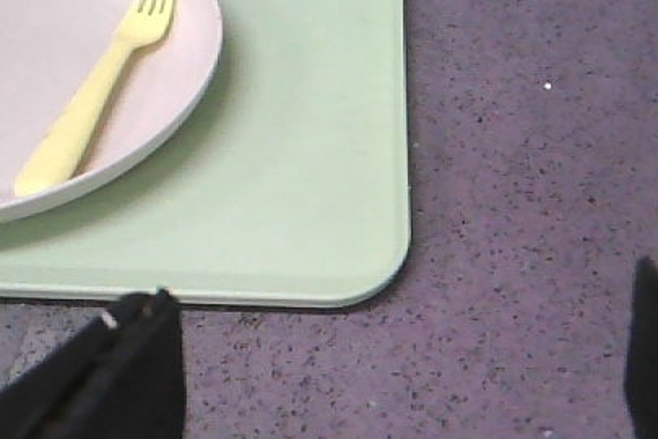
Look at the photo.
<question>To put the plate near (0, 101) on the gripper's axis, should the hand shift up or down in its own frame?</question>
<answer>Move the gripper down.</answer>
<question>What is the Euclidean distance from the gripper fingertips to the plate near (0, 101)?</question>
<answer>Something like 33.2 cm.</answer>
